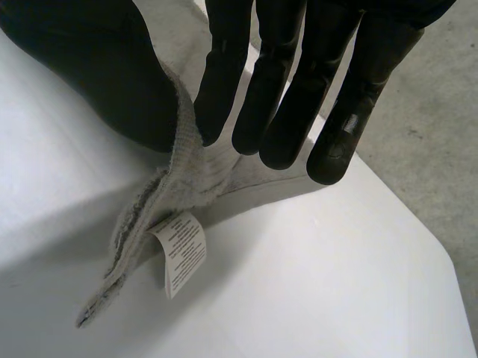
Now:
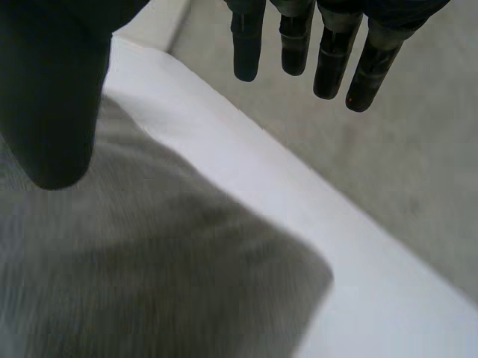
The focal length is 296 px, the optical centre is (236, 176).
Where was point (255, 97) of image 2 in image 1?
out of view
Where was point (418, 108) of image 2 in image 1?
out of view
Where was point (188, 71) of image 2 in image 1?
out of view
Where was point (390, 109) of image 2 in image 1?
out of view
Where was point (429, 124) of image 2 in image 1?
out of view
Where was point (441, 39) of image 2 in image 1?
out of view
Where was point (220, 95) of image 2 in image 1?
out of view
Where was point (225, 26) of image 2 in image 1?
out of view
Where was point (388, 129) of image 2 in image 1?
out of view
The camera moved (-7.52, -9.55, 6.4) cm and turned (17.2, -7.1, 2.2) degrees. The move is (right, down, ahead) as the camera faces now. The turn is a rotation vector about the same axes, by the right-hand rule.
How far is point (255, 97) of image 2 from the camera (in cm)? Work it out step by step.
Match in image 1: out of view, so can't triangulate
Depth by eye ≈ 74.4 cm
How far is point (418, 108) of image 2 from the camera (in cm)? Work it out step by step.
Match in image 1: out of view, so can't triangulate
Depth by eye ≈ 54.4 cm
